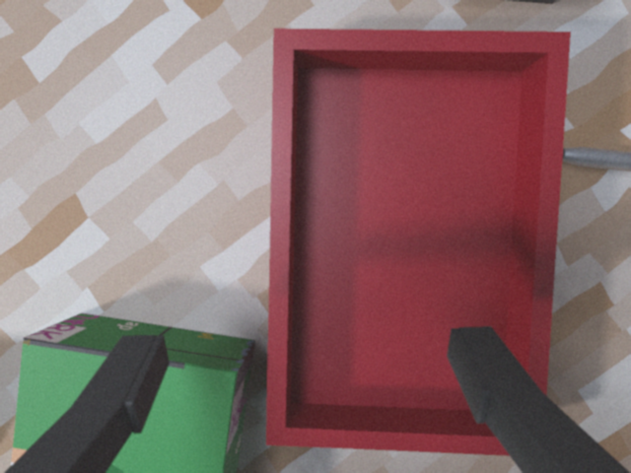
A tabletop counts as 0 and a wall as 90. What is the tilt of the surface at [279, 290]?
0 deg
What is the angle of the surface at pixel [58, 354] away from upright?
90 deg
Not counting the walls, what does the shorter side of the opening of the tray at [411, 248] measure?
8 cm
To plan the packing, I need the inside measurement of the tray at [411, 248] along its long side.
13 cm
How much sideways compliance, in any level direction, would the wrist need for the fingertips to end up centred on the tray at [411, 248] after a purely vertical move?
4 cm
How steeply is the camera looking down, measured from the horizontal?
85 deg
